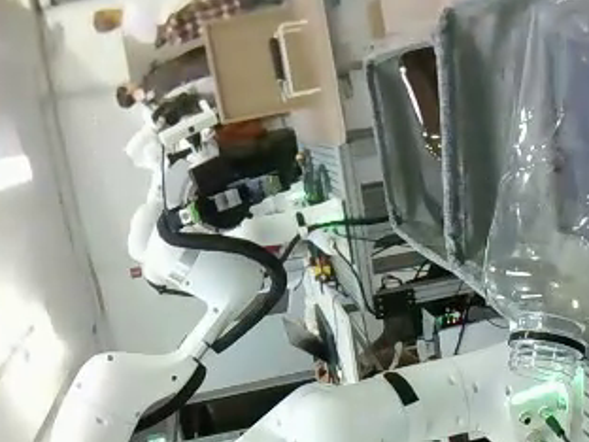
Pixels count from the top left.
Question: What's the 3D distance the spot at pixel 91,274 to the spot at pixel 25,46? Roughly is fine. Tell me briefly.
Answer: 1.8 m

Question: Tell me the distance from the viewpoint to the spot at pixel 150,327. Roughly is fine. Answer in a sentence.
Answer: The depth is 5.4 m.

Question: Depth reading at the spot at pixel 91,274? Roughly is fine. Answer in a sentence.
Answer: Its depth is about 5.1 m.

